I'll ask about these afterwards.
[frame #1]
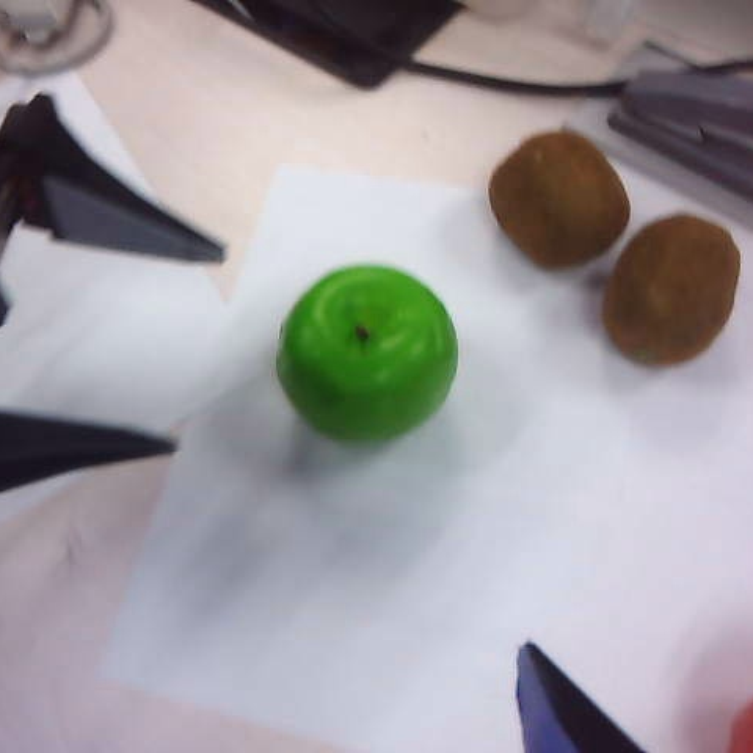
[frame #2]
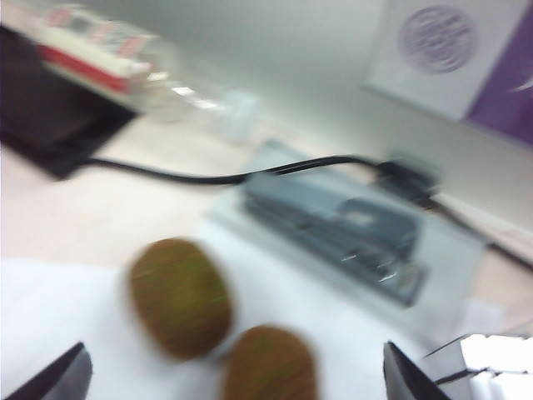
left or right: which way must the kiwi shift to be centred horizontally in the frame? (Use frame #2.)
right
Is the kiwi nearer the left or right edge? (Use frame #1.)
right
